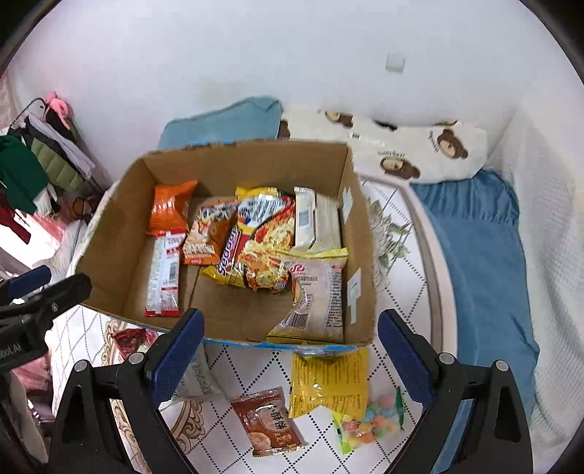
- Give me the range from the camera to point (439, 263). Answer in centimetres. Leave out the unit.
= 31.2
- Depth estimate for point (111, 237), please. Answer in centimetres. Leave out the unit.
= 26.7
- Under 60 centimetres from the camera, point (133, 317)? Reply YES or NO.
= YES
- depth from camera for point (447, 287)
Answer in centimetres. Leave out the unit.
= 28.5
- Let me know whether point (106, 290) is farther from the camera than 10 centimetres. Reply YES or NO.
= YES
